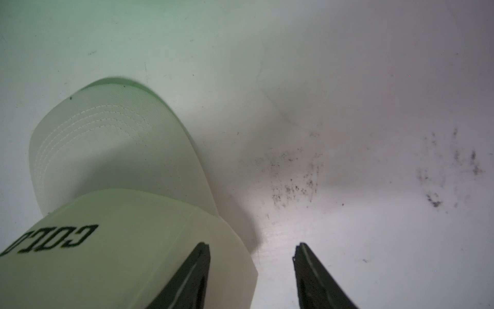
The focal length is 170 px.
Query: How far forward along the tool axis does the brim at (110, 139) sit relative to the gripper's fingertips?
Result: 7.8 cm.
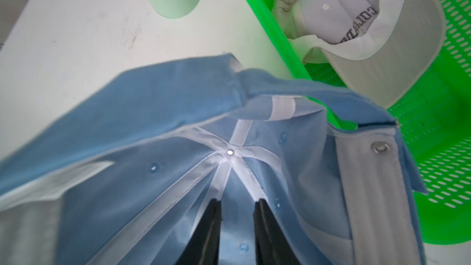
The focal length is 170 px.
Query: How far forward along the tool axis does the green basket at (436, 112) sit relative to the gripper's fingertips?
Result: 16.4 cm.
